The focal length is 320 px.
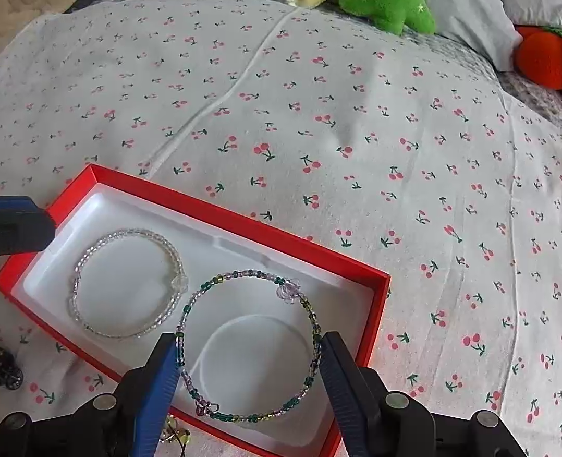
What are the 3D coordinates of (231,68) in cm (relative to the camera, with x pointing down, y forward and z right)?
(-17.3, 31.2, -4.9)

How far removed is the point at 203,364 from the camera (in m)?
0.130

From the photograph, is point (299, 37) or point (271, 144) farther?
point (299, 37)

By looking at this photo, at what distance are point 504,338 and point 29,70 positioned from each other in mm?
692

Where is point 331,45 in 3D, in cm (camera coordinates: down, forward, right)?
(-20.7, 31.8, 6.1)

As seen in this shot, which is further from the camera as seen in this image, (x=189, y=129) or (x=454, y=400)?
(x=189, y=129)

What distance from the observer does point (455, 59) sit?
422mm

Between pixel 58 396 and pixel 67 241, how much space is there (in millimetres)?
93

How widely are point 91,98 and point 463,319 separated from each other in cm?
39.0

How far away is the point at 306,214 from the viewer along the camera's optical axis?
0.704ft

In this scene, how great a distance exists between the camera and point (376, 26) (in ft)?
1.462

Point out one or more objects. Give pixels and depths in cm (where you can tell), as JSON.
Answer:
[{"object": "clear beaded bracelet", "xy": [127, 283]}, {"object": "green-and-purple beaded bracelet", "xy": [250, 345]}, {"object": "white liner", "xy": [347, 310], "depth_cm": 14.4}]

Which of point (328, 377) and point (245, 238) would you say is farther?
point (245, 238)

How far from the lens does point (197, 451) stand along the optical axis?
0.130 metres

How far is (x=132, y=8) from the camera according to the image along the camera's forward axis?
35.9 cm

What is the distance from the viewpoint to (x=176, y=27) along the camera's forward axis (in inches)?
13.42

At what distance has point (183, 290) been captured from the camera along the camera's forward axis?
0.486ft

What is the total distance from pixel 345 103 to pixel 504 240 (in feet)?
0.620
